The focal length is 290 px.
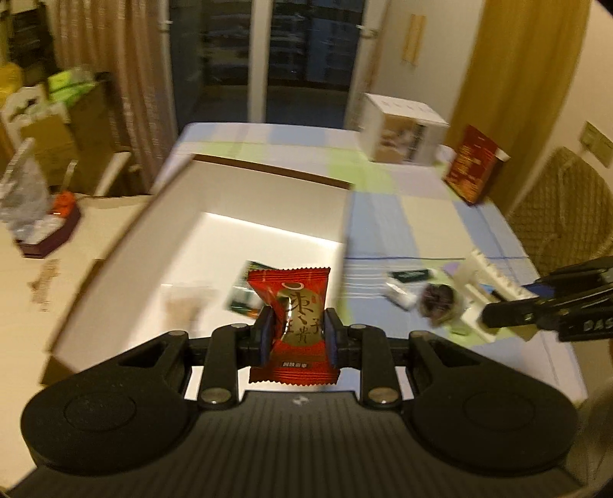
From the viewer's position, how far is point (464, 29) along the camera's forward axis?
0.57 m

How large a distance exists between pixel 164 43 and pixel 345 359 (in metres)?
1.97

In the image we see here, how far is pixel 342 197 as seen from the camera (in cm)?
39.5

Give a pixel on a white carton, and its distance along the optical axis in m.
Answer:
(402, 133), 0.603 m

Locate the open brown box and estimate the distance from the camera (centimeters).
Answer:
(215, 245), 43.2 centimeters

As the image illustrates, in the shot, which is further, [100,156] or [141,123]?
[141,123]

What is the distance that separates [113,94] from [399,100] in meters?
1.47

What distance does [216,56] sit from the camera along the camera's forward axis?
260.1 cm

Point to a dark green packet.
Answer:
(240, 295)

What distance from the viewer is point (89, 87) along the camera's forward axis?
81.4 centimetres

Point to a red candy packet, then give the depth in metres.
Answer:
[290,307], 0.145 metres

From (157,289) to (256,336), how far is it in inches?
12.71

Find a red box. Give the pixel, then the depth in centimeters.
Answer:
[473, 168], 54.8 centimeters

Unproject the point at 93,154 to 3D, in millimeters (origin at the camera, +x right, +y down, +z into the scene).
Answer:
(-868, -374, 914)

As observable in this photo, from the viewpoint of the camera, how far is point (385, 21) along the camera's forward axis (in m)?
1.12

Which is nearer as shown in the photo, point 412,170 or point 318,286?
point 318,286

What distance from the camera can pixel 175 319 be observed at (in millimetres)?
320

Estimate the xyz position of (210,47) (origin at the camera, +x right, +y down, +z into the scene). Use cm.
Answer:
(-98.2, -212.1, 243.3)

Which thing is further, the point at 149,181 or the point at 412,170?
the point at 149,181

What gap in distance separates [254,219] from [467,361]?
0.42m

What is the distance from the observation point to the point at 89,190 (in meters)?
0.90

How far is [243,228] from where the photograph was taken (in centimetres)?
46.1
